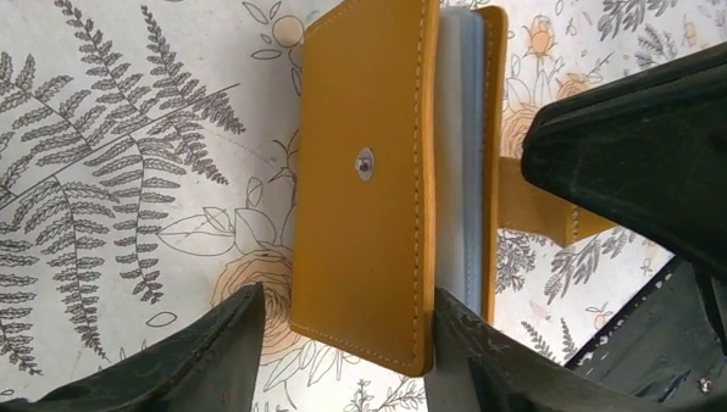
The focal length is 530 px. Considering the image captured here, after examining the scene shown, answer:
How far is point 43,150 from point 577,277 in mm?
243

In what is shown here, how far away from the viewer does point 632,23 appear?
0.299 meters

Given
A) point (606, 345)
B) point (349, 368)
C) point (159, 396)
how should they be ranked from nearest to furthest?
point (159, 396) < point (349, 368) < point (606, 345)

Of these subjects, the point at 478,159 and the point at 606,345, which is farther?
the point at 606,345

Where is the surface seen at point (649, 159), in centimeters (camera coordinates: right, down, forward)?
(5.5, -0.9, 10.3)

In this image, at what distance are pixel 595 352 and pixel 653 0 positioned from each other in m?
0.203

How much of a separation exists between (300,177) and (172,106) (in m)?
0.048

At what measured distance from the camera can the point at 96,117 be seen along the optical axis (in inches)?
6.27

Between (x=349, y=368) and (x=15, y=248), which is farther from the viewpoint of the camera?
(x=349, y=368)

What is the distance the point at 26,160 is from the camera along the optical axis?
14.9 centimetres

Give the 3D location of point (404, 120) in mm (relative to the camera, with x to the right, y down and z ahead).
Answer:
(10, -21, 133)

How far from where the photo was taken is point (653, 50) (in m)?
0.308

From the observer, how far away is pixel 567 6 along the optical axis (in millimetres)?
271

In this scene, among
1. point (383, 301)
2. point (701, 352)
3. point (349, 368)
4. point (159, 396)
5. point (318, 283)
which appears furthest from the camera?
point (701, 352)

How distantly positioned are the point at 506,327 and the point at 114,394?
0.206 m

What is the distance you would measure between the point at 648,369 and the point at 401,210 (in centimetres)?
24.5

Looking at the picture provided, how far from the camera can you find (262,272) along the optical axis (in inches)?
7.28

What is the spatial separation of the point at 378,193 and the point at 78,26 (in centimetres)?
10.5

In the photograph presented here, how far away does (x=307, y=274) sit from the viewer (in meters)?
0.175

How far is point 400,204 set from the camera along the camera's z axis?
0.435ft

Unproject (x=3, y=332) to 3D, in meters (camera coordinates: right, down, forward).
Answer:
(-0.103, 0.036, 0.145)

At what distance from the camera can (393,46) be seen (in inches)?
5.44
